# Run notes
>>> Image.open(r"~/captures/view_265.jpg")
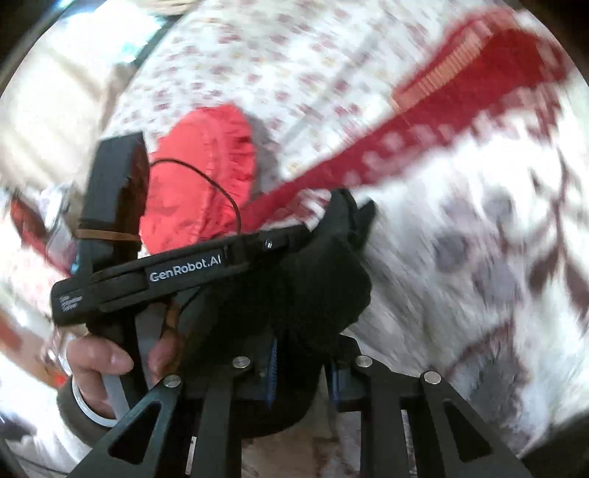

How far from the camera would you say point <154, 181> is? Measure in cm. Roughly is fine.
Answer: Looks like 41 cm.
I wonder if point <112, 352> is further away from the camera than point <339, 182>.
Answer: No.
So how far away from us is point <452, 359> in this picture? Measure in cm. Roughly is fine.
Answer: 8 cm.
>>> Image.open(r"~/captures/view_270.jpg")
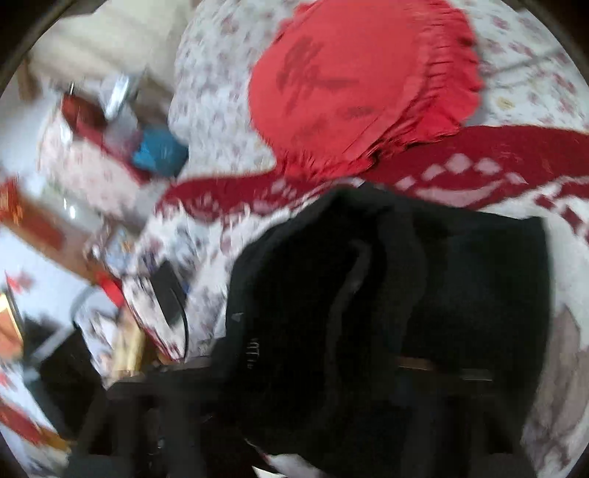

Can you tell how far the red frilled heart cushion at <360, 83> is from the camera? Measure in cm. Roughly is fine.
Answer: Estimated at 20 cm.
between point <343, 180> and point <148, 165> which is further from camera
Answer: The more distant is point <148, 165>.
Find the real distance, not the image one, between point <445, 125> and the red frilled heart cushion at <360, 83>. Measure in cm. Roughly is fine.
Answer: I'd say 11 cm.
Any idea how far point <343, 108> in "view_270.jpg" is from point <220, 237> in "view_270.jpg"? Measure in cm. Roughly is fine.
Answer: approx 32 cm
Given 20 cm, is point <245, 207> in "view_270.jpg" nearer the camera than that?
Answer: No.
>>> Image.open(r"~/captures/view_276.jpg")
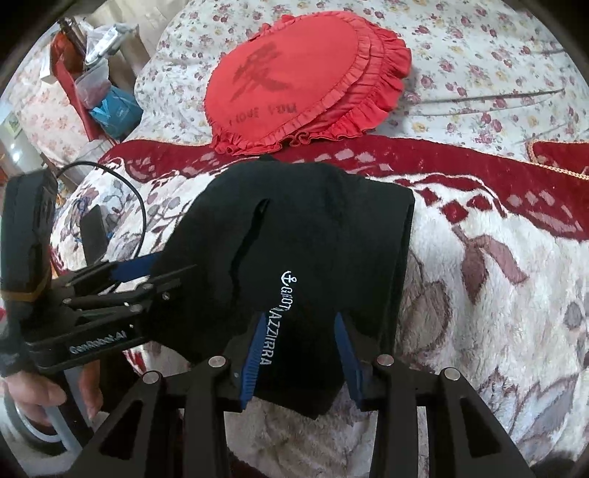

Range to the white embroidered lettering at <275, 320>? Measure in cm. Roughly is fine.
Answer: The camera is 13 cm from the white embroidered lettering at <275, 320>.
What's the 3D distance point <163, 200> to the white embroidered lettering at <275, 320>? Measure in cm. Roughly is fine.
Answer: About 32 cm.
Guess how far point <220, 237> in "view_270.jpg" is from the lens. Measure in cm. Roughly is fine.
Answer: Roughly 43 cm.
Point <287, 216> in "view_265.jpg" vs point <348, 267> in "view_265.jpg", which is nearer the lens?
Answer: Point <348, 267> in "view_265.jpg", it seems.
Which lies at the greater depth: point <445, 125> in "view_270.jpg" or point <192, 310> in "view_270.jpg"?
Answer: I think point <192, 310> in "view_270.jpg".
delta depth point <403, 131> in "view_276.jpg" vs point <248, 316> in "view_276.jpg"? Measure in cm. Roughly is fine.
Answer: Something like 19 cm.
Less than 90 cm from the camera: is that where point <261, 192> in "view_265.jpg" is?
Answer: Yes.
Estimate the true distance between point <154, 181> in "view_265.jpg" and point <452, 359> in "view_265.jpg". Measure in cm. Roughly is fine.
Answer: Estimated: 56 cm.
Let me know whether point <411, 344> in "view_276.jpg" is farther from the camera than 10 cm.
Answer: Yes.
